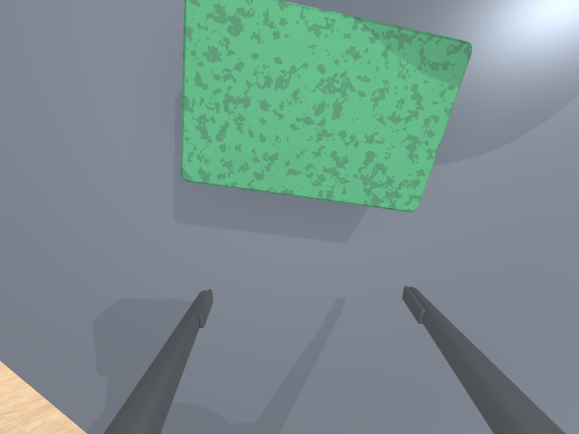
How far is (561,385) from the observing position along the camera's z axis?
8.15 inches

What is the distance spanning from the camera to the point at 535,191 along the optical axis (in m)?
0.147

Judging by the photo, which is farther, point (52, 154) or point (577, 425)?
point (577, 425)

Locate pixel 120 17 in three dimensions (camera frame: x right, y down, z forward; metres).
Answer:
(-0.067, -0.079, 0.108)

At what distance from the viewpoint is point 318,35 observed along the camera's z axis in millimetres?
82

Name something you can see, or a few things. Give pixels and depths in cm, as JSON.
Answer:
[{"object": "sponge", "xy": [314, 102], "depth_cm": 8.9}]

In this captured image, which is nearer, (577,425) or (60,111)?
(60,111)

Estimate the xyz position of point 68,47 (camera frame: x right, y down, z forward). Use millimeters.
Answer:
(-89, -68, 110)

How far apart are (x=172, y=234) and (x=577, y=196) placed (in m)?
0.220

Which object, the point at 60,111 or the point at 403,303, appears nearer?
the point at 60,111

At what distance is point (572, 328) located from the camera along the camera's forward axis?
7.32 inches

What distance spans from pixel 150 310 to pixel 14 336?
3.19 inches

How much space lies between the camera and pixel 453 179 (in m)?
0.141

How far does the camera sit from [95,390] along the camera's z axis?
0.584 ft

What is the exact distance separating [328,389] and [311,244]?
4.53 inches

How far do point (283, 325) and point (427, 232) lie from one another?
0.100 m

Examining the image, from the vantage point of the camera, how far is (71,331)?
0.160 metres

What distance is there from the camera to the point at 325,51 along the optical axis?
84mm
